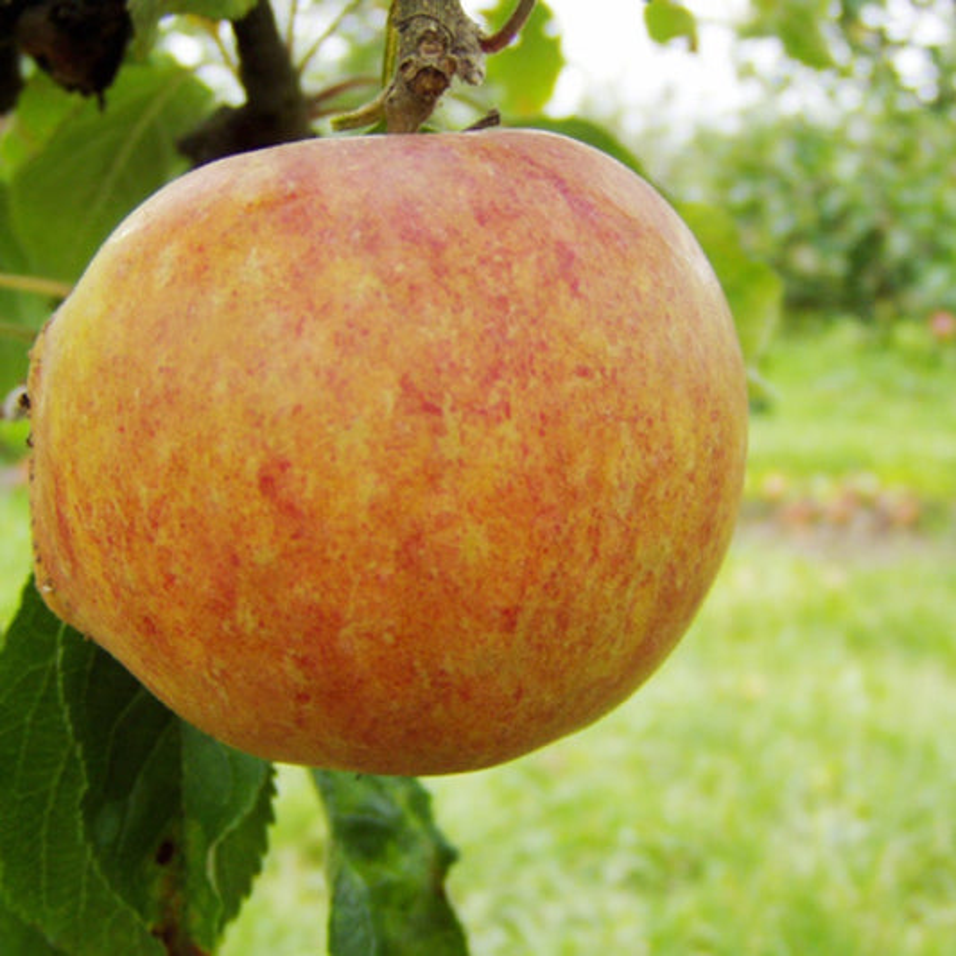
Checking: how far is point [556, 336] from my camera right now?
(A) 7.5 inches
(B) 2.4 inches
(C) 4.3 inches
A
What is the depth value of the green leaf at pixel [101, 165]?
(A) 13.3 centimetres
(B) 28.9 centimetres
B
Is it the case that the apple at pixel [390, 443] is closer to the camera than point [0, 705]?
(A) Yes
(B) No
A
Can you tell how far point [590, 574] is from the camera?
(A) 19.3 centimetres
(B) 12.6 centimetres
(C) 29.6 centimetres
A
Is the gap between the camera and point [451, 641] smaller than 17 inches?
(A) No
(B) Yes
B
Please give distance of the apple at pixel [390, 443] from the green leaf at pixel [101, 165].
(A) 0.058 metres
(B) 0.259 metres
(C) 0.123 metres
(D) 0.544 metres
C
